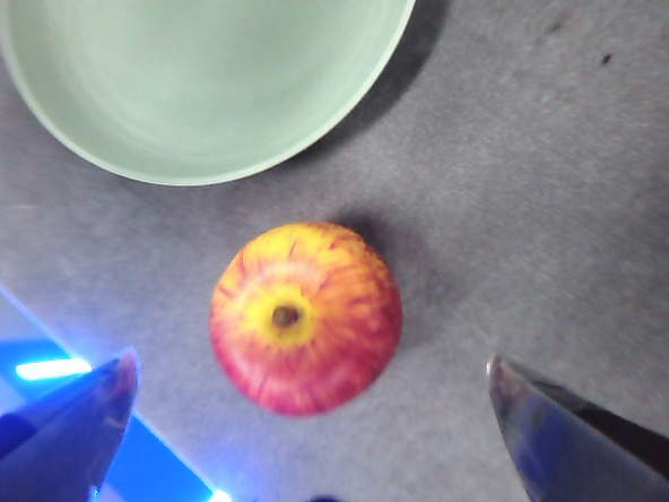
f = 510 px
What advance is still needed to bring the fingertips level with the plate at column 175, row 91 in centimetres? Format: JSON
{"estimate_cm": 14.9}
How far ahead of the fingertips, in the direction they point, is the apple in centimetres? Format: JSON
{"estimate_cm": 3.9}
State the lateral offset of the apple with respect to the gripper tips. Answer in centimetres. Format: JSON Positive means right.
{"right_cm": -0.3}
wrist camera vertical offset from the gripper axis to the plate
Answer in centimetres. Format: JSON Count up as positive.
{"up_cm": 6.4}
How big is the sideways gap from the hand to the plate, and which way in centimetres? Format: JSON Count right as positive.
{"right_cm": -6.8}
